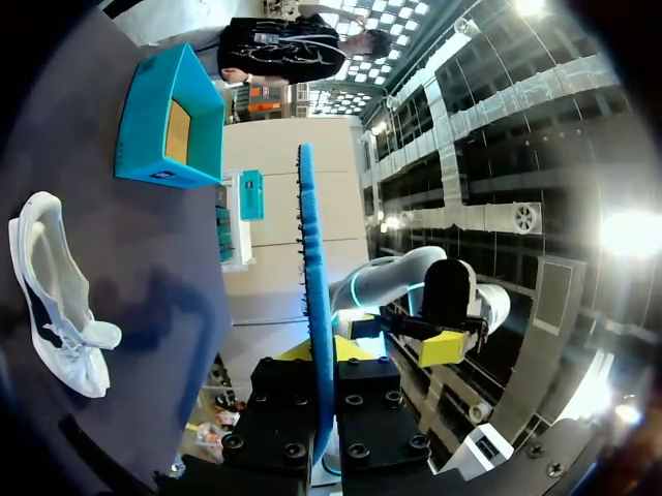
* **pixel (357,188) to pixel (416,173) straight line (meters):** 3.73
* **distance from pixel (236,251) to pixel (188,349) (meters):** 1.19
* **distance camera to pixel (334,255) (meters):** 2.31
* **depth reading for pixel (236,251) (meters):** 1.64
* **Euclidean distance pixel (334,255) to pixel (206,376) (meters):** 1.83
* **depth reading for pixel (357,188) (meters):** 2.38
